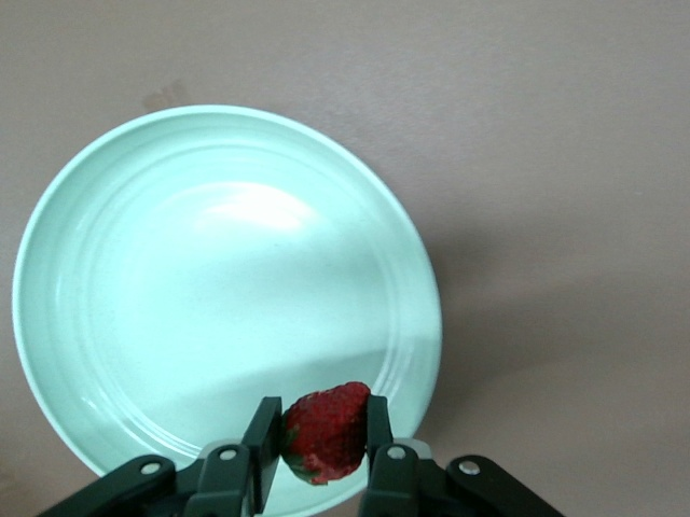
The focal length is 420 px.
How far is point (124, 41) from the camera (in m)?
0.199
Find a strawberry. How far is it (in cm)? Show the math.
Position in the image: (325, 432)
Endpoints: (320, 484), (328, 390)
Size in pixels = sqrt((328 - 320)^2 + (484 - 390)^2) = 94 px
Real size ≈ 3.1 cm
Distance from the camera = focal length * real size / size in pixels = 420 * 3.1 / 94 = 13.9 cm
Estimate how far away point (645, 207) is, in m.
0.192
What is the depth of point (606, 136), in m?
0.189
